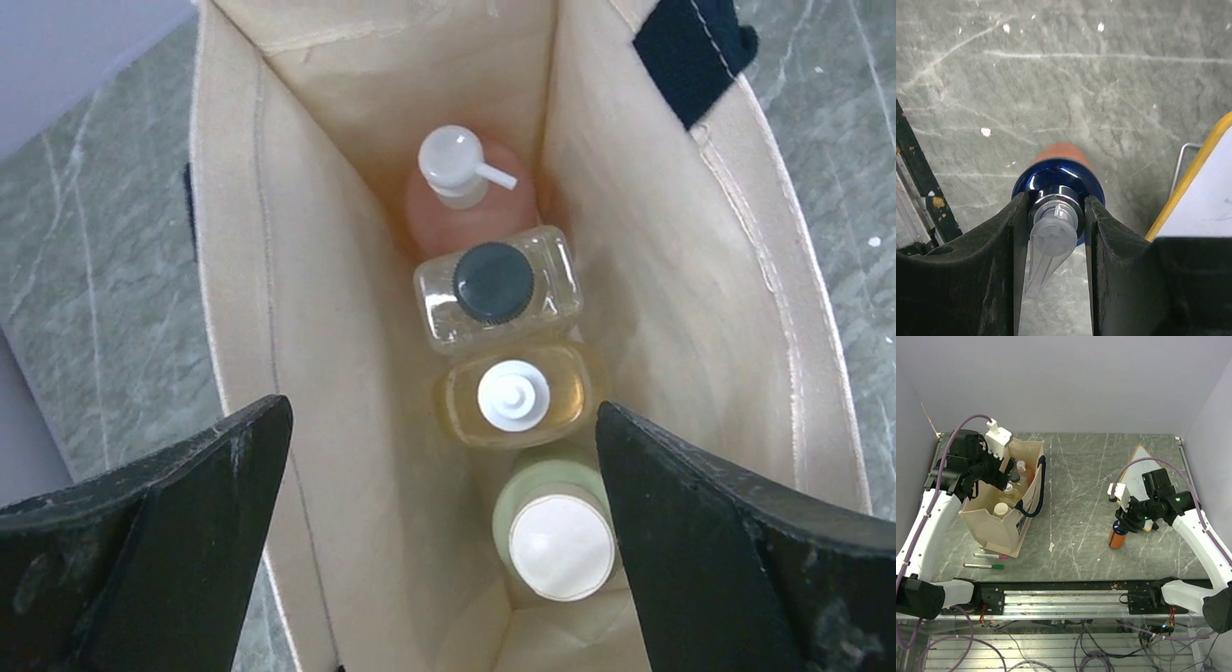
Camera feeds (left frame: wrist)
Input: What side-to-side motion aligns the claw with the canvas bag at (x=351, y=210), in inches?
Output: left: 2.0 in
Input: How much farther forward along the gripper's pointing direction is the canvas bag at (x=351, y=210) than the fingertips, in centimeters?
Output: 13.9 cm
